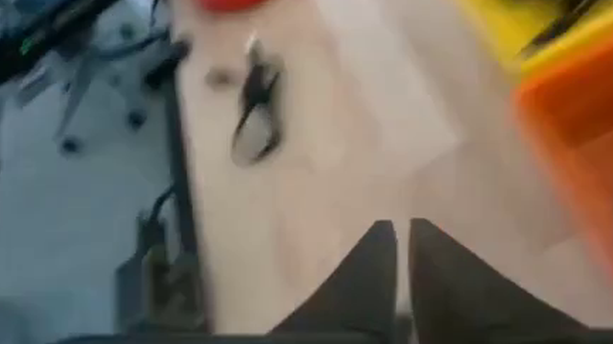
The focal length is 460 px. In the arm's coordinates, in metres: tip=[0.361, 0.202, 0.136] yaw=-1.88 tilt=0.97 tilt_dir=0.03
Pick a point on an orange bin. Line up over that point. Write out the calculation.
Orange bin: pixel (603, 108)
Spot straight below the gripper: (510, 333)
Error right in the picture ≈ 0.063 m
Error up in the picture ≈ 0.089 m
Picture right, in the arm's axes = (cos(yaw), sin(yaw)) = (cos(-1.88), sin(-1.88)) = (-0.304, -0.953)
Picture up, in the arm's axes = (-sin(yaw), cos(yaw)) = (0.953, -0.304)
Move = error right · picture right + error up · picture up = 0.063 · (-0.304, -0.953) + 0.089 · (0.953, -0.304) = (0.066, -0.087) m
Goal = tip + move = (0.361, 0.202) + (0.066, -0.087) = (0.427, 0.115) m
Length of the move = √(0.066² + (-0.087)²) = 0.109 m
Lined up to begin with (within 0.02 m)? 0.109 ≥ 0.02, so no
